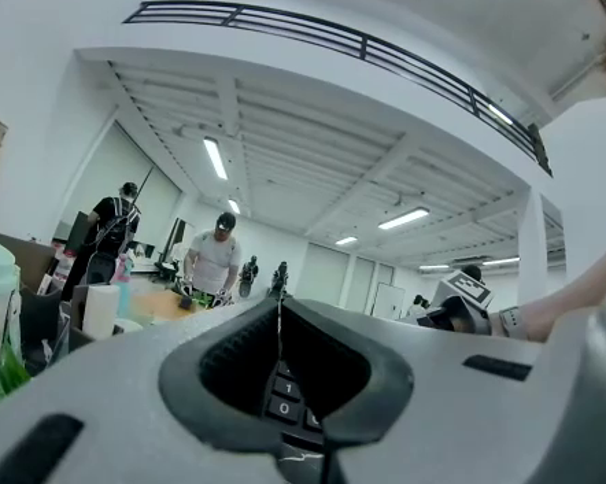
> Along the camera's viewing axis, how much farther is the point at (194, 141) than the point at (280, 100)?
approx. 1.20 metres
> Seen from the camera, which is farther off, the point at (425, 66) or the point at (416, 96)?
the point at (425, 66)
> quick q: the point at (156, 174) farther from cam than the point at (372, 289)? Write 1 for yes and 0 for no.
0
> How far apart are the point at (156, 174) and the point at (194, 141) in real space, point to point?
approx. 1.88 metres
